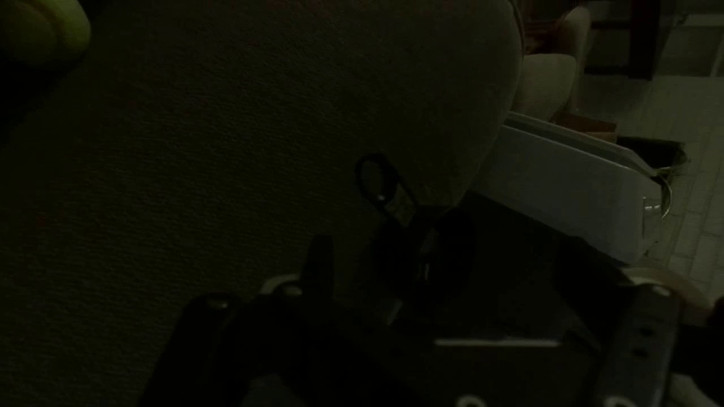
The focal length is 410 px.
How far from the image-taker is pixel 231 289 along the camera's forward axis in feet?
0.761

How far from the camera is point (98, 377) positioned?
206 mm

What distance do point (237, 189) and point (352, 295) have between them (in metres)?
0.102

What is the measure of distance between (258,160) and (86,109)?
0.384 ft

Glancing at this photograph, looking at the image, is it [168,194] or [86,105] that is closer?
[168,194]

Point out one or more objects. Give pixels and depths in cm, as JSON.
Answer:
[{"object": "sofa", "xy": [226, 158], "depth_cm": 24.5}]

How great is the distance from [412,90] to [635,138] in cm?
196.6

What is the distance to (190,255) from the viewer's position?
229 millimetres

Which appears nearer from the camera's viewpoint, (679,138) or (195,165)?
(195,165)

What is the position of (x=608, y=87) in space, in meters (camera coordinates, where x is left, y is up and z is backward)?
(-1.237, 0.598, -2.114)

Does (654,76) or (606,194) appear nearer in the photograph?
(606,194)

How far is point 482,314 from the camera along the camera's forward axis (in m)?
0.527

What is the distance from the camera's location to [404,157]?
299 millimetres

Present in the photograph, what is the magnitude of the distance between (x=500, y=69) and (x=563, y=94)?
40.80 inches

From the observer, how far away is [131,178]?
0.237 metres

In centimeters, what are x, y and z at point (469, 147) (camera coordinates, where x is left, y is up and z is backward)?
(-8.9, 4.9, -35.6)

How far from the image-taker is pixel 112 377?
0.207 metres

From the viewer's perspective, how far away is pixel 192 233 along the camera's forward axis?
0.231 meters
